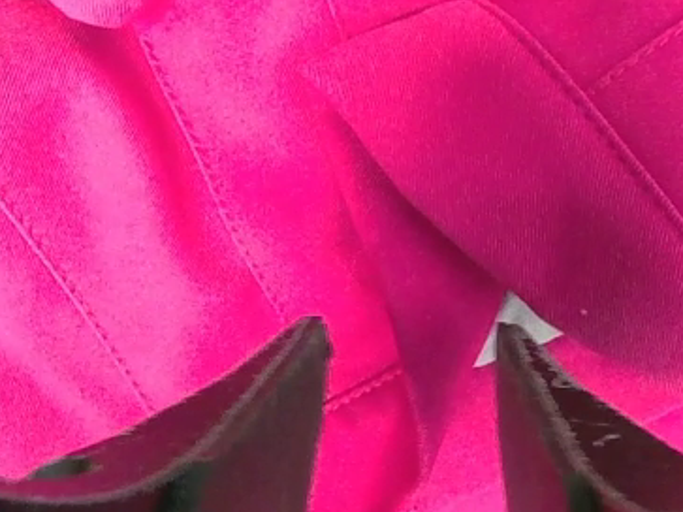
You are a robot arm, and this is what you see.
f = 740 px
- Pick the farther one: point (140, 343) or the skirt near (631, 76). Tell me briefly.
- Point (140, 343), by depth.
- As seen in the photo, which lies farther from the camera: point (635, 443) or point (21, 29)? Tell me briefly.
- Point (21, 29) is farther.
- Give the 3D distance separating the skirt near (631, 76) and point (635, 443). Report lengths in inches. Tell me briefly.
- Looks like 2.7 in.
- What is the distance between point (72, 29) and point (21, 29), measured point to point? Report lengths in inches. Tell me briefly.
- I'd say 0.4 in.
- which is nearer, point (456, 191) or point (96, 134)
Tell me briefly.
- That would be point (456, 191).
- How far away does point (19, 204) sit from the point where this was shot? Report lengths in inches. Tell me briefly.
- Around 6.6 in.
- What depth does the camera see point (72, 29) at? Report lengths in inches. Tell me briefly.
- It's roughly 6.5 in from the lens.
